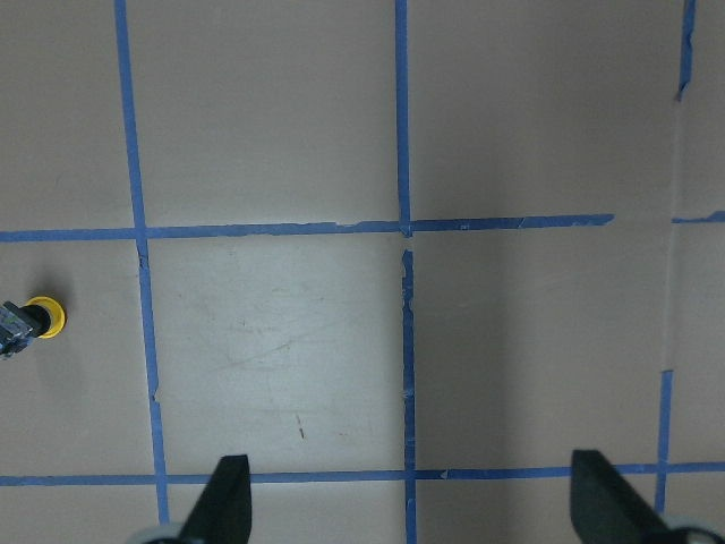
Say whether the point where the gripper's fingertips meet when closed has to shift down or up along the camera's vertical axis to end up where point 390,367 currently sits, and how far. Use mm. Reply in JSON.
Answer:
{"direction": "down", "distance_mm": 30}

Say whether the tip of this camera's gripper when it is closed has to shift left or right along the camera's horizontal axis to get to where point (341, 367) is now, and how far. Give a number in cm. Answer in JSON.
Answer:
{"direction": "left", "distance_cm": 3.5}

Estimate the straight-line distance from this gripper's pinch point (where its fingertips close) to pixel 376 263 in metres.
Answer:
0.326

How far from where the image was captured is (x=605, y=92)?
17.94 inches

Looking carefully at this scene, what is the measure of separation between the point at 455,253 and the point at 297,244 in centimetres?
14.4

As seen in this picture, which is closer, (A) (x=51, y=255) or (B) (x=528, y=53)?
(B) (x=528, y=53)

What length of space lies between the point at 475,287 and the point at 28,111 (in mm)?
429

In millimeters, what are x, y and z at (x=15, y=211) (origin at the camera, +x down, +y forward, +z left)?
(-57, 477, 319)

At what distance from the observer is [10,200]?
475 mm

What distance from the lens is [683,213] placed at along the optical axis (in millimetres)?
469

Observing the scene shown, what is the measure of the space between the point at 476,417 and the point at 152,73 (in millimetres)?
428

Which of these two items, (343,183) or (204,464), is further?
(204,464)

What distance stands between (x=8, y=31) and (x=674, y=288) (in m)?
0.635

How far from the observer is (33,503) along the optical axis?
515 mm

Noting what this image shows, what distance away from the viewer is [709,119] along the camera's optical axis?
1.501 ft

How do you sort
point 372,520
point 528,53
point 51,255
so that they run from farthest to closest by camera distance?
point 372,520 → point 51,255 → point 528,53

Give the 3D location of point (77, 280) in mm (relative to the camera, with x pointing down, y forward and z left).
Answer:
(6, 485, 266)

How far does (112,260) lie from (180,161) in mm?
111

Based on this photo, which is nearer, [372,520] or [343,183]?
[343,183]

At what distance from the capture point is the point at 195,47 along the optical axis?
0.455 meters

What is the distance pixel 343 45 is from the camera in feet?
1.487

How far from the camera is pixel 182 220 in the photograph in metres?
0.476

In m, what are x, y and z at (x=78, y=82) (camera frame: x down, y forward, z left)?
(-0.169, 0.460, 0.252)

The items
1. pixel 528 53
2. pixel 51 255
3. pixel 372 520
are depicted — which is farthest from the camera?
pixel 372 520

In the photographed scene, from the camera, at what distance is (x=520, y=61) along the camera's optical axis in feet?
1.487

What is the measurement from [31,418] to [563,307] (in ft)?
1.691

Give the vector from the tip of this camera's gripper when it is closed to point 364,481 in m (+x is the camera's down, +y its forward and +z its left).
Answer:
(0.142, 0.347, 0.014)
